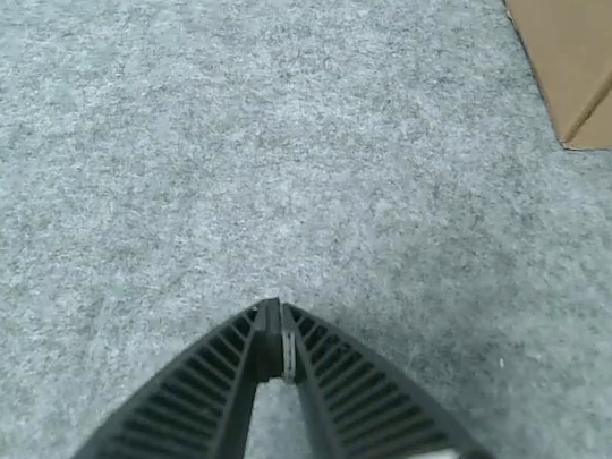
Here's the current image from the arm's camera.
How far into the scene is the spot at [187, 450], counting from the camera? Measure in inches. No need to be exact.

3 in or so.

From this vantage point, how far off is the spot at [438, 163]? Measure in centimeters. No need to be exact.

21 cm.

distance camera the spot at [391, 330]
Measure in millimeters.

The depth is 178 mm.

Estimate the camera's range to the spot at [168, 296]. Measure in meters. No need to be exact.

Around 0.18 m.

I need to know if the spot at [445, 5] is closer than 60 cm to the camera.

Yes.

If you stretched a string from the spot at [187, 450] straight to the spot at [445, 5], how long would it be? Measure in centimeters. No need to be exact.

Somewhere around 25 cm.

